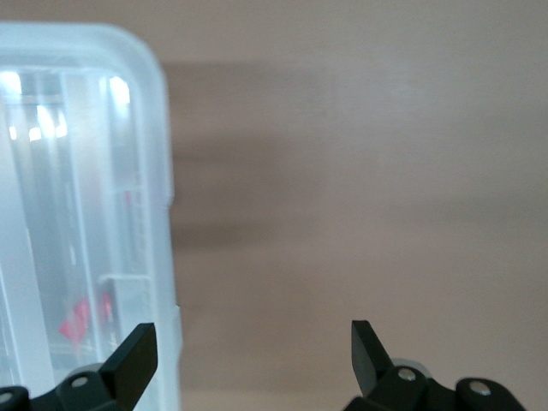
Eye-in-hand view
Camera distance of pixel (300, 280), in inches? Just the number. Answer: 16.2
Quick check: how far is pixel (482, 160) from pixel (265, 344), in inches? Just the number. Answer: 13.6
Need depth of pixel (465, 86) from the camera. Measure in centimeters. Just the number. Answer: 35.4
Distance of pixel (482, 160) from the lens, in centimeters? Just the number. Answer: 37.4
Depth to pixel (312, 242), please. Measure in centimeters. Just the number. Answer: 39.9
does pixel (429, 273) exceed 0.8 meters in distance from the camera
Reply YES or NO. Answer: NO
